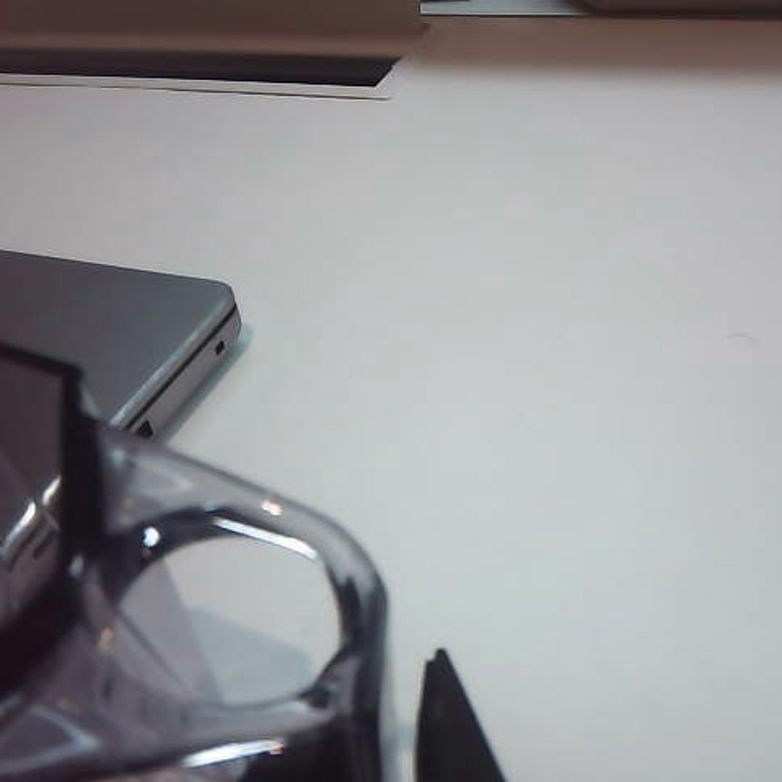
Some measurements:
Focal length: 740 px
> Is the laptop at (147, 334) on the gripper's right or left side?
left
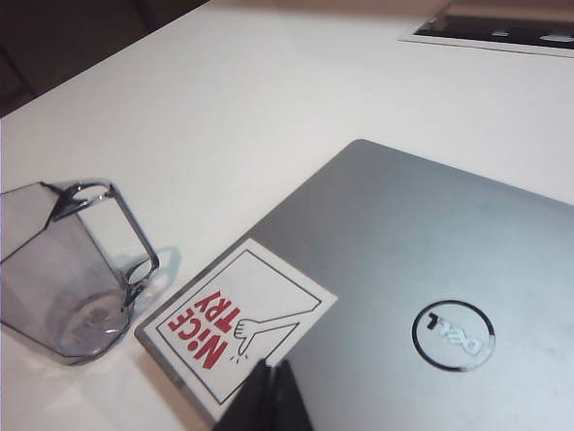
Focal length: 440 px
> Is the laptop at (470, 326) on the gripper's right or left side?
right
